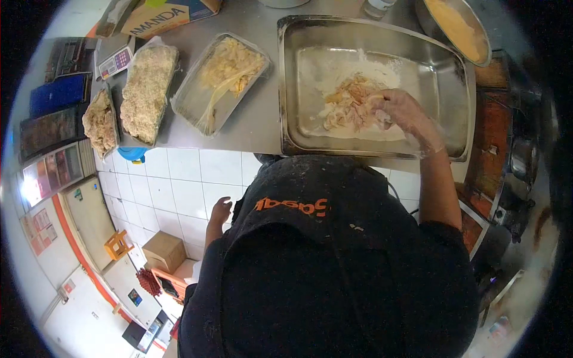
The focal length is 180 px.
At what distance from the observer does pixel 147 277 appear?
5.367ft

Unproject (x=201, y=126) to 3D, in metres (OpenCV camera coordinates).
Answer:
(-0.249, -0.170, 0.493)

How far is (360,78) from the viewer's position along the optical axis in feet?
1.304

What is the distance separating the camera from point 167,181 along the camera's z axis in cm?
164.5

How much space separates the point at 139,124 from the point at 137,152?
386mm

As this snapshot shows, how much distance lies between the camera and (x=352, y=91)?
0.415 m

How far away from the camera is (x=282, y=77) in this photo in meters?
0.343

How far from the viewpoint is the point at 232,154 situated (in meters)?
1.404

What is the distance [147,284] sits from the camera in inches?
62.67

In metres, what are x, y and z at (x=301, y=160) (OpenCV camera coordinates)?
(0.030, -0.039, 0.321)

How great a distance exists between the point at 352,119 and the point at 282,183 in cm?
28.8

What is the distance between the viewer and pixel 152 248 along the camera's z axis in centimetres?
156.2

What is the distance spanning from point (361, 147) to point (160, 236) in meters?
2.101

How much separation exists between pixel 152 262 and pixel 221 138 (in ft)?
6.693

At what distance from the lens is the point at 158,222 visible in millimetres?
1919

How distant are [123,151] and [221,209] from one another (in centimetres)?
85.7

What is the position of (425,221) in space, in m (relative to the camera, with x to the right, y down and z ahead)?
(0.255, 0.069, 0.255)
